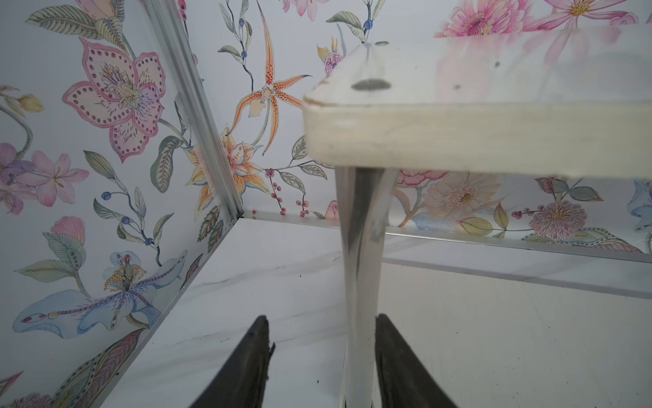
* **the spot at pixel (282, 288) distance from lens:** 42.1 centimeters
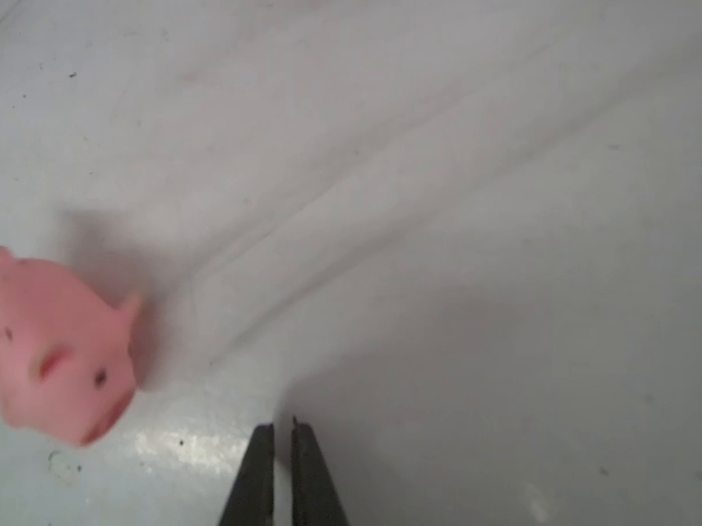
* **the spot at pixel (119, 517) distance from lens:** 10.9 centimeters
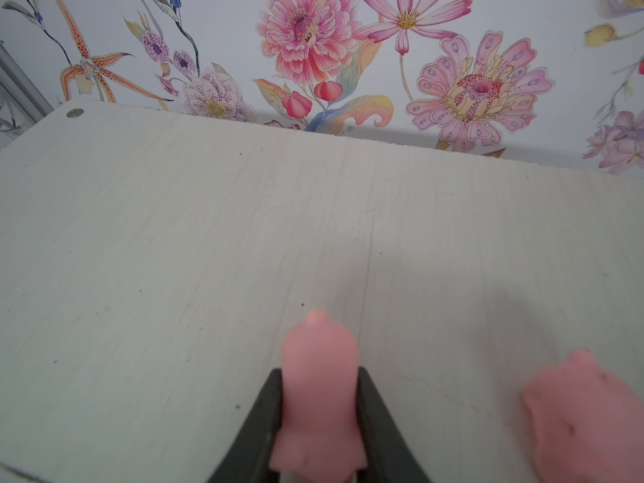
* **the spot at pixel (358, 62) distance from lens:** 32.7 centimeters
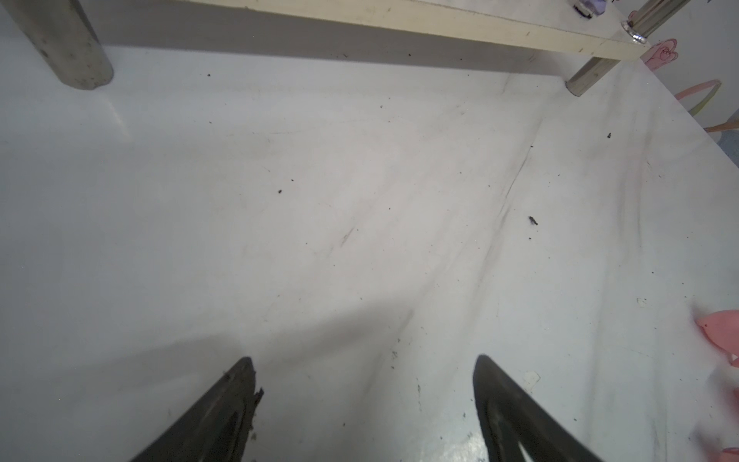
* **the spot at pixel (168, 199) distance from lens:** 12.3 centimeters
